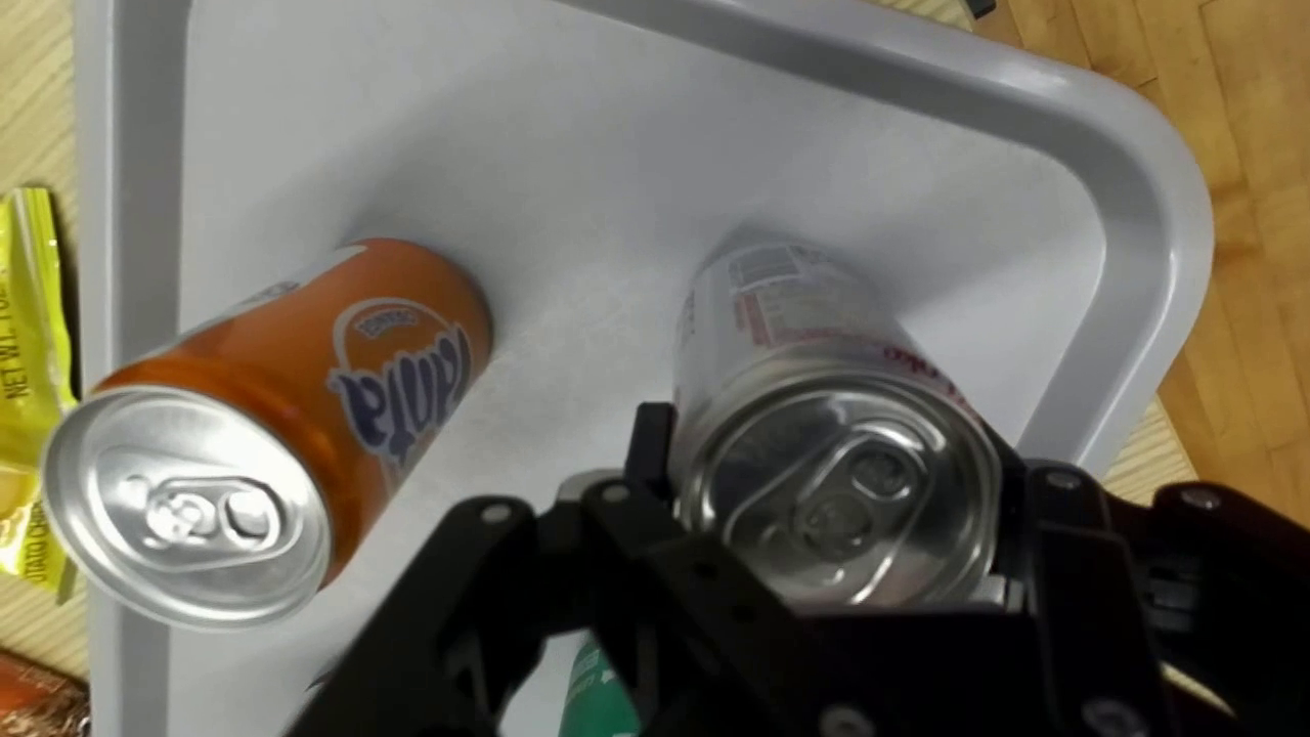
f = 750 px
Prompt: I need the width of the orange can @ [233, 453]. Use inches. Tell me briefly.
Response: 2.2 in

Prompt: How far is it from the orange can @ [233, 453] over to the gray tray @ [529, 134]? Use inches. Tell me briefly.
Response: 4.6 in

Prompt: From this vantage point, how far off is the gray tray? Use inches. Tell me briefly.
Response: About 8.3 in.

